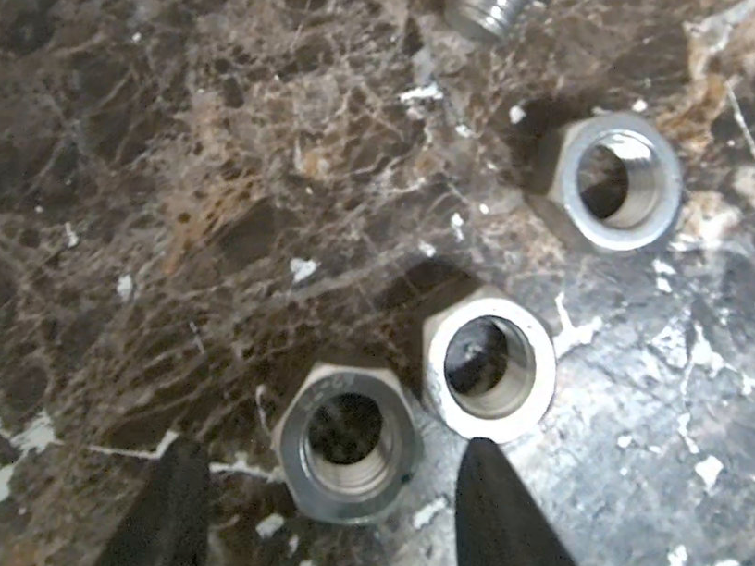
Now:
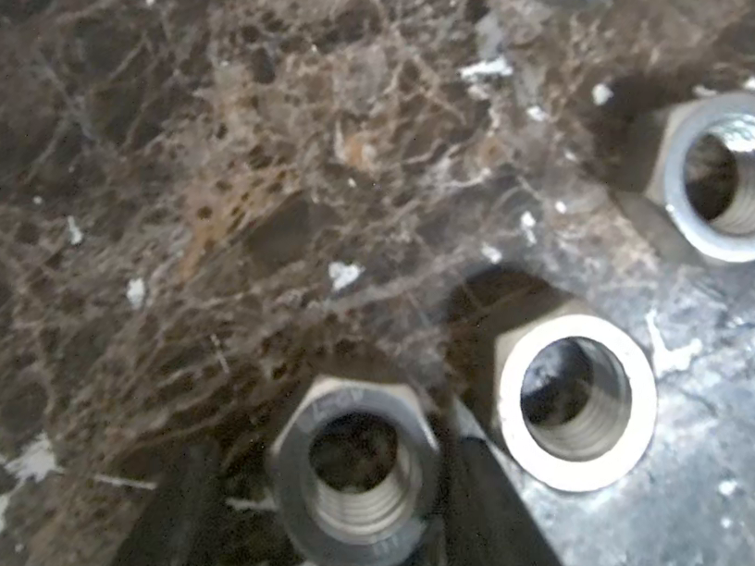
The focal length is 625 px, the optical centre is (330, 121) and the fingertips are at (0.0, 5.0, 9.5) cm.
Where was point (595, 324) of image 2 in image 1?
[505, 305]
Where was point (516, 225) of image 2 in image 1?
[447, 224]
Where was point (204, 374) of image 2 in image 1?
[184, 356]
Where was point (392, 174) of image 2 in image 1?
[343, 183]
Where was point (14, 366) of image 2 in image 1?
[18, 353]
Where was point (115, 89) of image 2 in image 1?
[106, 113]
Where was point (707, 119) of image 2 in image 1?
[595, 134]
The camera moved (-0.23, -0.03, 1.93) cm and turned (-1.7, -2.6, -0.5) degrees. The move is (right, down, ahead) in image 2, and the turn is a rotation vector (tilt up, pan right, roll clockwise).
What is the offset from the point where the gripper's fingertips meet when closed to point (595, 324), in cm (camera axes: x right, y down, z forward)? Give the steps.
Same point in image 1: (505, 305)
Lens distortion: small
Without the rotation = (505, 305) rotated by (1.7, 2.6, 0.5) degrees = (533, 289)
Parallax in x = 533 - 595 = -62 px
Pixels from centre = 533 - 330 = 203 px
Depth = (focal length * move right - pixels from centre * move ahead) / parallax = (625 * (-0.23) - 203 * 1.93) / (-62) = (-143.75 - 391.79) / (-62) = -535.54 / (-62) = 8.6 cm
Right of the camera ~ 3.7 cm
Down from the camera ~ 2.6 cm
Offset = (right, down, depth) - fingertips = (3.7, 2.6, 8.6) - (0.0, 5.0, 9.5) = (3.7, -2.4, -0.9) cm
Between the fingers? no
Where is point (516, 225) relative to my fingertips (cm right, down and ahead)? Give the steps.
Same point in image 1: (447, 224)
Lens distortion: small
Without the rotation = (447, 224) rotated by (1.7, 2.6, 0.5) degrees = (475, 207)
Parallax in x = 475 - 516 = -41 px
Pixels from centre = 475 - 330 = 145 px
Depth = (focal length * move right - pixels from centre * move ahead) / parallax = (625 * (-0.23) - 145 * 1.93) / (-41) = (-143.75 - 279.85) / (-41) = -423.6 / (-41) = 10.3 cm
Right of the camera = (x - centre x) * depth / focal length = (516 - 330) * 10.3 / 625 = 3.1 cm
Down from the camera = (y - centre y) * depth / focal length = (225 - 121) * 10.3 / 625 = 1.7 cm
Offset = (right, down, depth) - fingertips = (3.1, 1.7, 10.3) - (0.0, 5.0, 9.5) = (3.1, -3.3, 0.8) cm
Between the fingers? no
